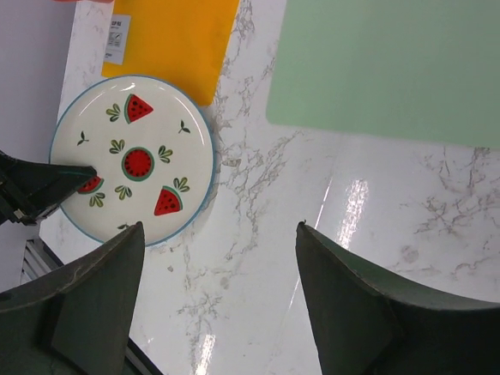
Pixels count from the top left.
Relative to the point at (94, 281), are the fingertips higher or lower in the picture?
higher
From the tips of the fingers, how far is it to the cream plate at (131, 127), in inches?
approx. 12.1 in
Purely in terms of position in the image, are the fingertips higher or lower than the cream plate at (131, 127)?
lower
